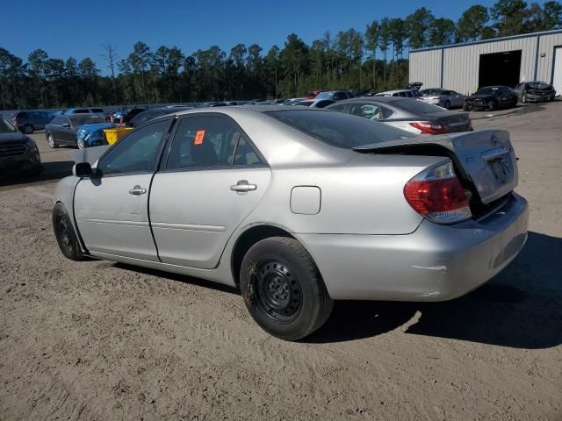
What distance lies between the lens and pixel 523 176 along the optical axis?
26.8ft

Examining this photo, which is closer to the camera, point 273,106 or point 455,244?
point 455,244

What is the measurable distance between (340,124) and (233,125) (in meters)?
0.83

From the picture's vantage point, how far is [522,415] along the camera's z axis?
2352 millimetres

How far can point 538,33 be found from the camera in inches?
1528

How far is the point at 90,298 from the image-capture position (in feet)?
13.6

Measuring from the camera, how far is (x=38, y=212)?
8.04 m

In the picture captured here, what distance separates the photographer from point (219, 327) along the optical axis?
11.3 ft

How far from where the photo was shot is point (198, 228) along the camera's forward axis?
137 inches

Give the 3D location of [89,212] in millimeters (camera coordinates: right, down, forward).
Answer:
(-1836, 21, 4477)

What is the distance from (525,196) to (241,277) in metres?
5.21

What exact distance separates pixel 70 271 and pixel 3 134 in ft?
28.4

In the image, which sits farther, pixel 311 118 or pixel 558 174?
pixel 558 174

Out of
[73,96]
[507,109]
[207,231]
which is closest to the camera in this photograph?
[207,231]

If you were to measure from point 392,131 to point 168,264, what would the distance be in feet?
7.17

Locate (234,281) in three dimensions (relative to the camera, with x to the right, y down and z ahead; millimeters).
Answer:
(-347, 529, 3461)

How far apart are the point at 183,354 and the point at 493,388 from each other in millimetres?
1889

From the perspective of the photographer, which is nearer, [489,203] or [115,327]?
[489,203]

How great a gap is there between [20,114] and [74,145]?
74.8ft

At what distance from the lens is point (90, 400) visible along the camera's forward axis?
2662mm

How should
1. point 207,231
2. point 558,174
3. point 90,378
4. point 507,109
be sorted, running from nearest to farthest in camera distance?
point 90,378 < point 207,231 < point 558,174 < point 507,109

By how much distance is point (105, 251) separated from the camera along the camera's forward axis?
4477 mm

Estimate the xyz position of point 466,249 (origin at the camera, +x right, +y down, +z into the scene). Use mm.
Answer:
(1016, 214, 2561)
